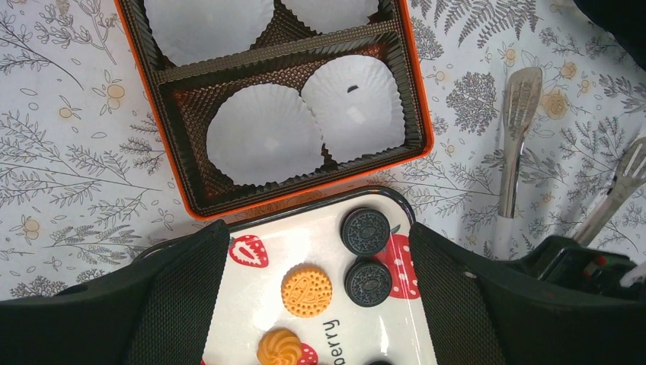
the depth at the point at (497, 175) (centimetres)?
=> ~34.3cm
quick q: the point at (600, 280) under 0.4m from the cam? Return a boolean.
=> True
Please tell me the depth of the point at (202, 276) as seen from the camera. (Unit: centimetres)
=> ~11.5cm
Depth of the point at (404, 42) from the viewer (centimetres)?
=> ~25.8cm
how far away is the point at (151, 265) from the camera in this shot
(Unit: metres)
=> ~0.092m
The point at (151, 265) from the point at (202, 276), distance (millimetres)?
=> ~25mm
